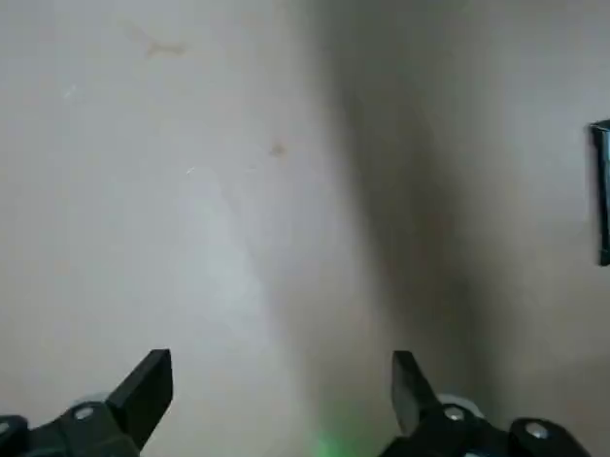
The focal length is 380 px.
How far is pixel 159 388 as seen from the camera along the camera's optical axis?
13.1cm

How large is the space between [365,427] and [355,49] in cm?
58.3

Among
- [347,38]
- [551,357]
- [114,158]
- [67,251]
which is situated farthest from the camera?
[551,357]

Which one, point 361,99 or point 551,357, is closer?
point 361,99

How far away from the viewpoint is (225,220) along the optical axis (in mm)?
530

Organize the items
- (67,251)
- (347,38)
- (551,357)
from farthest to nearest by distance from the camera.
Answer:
1. (551,357)
2. (67,251)
3. (347,38)

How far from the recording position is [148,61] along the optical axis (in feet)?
1.562

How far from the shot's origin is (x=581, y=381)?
608 millimetres

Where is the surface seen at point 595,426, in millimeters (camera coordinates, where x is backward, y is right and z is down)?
(-631, 494, 337)

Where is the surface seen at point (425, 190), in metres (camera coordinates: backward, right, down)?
(-0.523, 0.168, -0.052)

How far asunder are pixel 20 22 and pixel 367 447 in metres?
0.798

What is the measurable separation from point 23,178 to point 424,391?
1.948 ft

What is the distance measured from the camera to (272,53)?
1.561 feet

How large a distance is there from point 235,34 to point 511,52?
349mm

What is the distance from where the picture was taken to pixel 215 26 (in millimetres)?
467

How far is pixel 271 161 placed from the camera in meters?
0.511

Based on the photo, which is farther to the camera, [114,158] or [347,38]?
[114,158]

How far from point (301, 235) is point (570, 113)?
39.5 cm

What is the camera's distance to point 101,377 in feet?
1.954

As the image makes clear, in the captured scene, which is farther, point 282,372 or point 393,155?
point 282,372

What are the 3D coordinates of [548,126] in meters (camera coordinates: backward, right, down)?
(-0.502, 0.326, -0.137)

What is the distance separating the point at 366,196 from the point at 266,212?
141 millimetres

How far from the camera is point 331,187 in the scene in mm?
521
